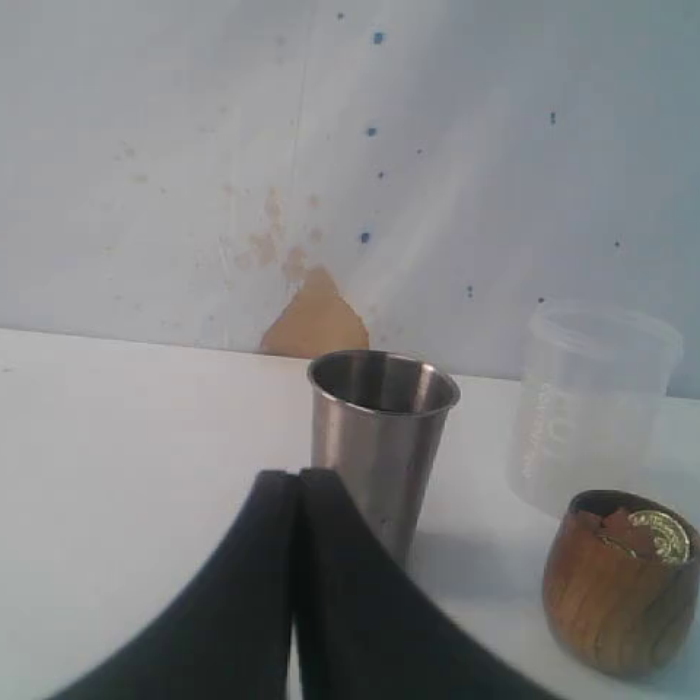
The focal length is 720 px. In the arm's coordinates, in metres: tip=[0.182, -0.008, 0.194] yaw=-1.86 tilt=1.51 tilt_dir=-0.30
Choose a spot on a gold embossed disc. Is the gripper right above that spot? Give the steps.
Gold embossed disc: at (671, 540)
Going straight down, the gripper lands: below the picture
Offset right in the picture ≈ 0.221 m
Offset up in the picture ≈ 0.204 m
Picture right, in the arm's axes = (cos(yaw), sin(yaw)) = (cos(-1.86), sin(-1.86)) = (-0.285, -0.958)
Picture up, in the arm's axes = (-sin(yaw), cos(yaw)) = (0.958, -0.285)
Move = offset right · picture right + offset up · picture up = 0.221 · (-0.285, -0.958) + 0.204 · (0.958, -0.285) = (0.132, -0.270) m
Goal = tip + move = (0.182, -0.008) + (0.132, -0.270) = (0.314, -0.278) m
Distance to move = √(0.132² + (-0.270)²) = 0.301 m
Lined up (within 0.02 m)? 0.301 ≥ 0.02, so no
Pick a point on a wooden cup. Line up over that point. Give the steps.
Wooden cup: at (619, 608)
Going straight down, the gripper lands: below the picture
Offset right in the picture ≈ 0.195 m
Offset up in the picture ≈ 0.184 m
Picture right, in the arm's axes = (cos(yaw), sin(yaw)) = (cos(-1.86), sin(-1.86)) = (-0.285, -0.958)
Picture up, in the arm's axes = (-sin(yaw), cos(yaw)) = (0.958, -0.285)
Move = offset right · picture right + offset up · picture up = 0.195 · (-0.285, -0.958) + 0.184 · (0.958, -0.285) = (0.121, -0.239) m
Goal = tip + move = (0.182, -0.008) + (0.121, -0.239) = (0.303, -0.247) m
Distance to move = √(0.121² + (-0.239)²) = 0.268 m
Lined up to begin with (within 0.02 m)? 0.268 ≥ 0.02, so no
